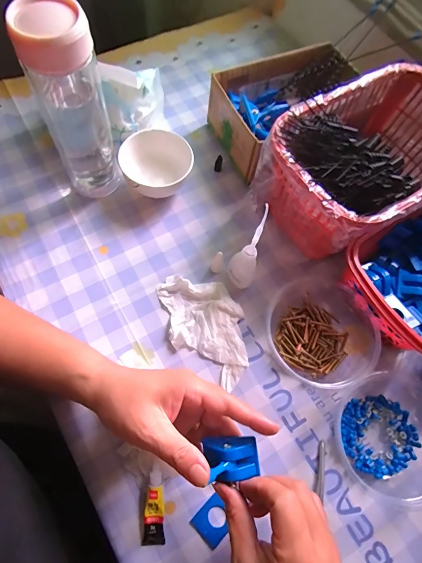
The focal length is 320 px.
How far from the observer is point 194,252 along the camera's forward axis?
39.6 centimetres

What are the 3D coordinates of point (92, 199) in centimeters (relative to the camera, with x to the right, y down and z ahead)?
(-15.4, -10.3, 41.1)

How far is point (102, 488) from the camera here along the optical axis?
282 mm

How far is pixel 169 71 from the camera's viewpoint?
51.8 cm

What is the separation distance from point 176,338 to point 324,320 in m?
0.168

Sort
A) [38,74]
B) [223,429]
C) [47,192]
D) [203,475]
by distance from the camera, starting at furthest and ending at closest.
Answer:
1. [47,192]
2. [38,74]
3. [223,429]
4. [203,475]

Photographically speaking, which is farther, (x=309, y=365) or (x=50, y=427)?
(x=50, y=427)

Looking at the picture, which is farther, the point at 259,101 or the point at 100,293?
the point at 259,101

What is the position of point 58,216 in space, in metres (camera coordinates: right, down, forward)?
(-0.191, -0.080, 0.395)

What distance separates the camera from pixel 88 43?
0.277 m

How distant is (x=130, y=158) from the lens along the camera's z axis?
40.1cm

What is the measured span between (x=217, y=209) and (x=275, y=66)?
206 mm

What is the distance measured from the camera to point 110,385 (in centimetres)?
23.7

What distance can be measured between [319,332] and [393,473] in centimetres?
15.0

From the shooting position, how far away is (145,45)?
1.785 ft

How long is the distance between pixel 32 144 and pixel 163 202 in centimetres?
20.2

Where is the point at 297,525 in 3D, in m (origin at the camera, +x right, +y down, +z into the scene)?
(0.055, 0.157, 0.194)

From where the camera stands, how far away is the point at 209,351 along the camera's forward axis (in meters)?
0.343

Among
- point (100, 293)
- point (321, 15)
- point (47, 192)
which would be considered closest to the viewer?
point (100, 293)

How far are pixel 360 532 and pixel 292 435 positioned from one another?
0.101 metres

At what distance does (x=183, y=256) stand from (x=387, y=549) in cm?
36.0

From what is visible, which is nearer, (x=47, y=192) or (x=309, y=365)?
(x=309, y=365)

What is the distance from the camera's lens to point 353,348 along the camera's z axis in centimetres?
36.2
